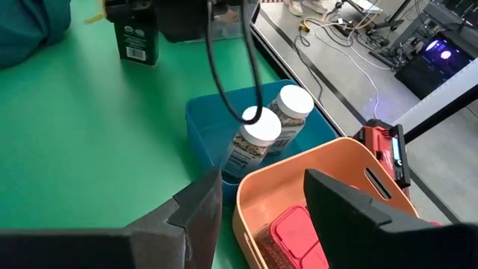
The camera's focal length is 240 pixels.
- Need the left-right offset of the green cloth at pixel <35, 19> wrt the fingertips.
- Left 31.0 cm
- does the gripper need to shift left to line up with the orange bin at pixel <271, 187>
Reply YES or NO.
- NO
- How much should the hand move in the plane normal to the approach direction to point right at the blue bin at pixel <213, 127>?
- Left 5.6 cm; down 6.2 cm
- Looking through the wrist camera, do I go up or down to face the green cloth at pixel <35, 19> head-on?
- Up
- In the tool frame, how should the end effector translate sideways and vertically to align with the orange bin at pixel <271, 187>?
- Right 2.6 cm; down 11.9 cm
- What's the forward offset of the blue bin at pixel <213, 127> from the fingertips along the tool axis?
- Around 25.3 cm
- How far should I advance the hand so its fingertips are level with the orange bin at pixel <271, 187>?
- Around 17.9 cm
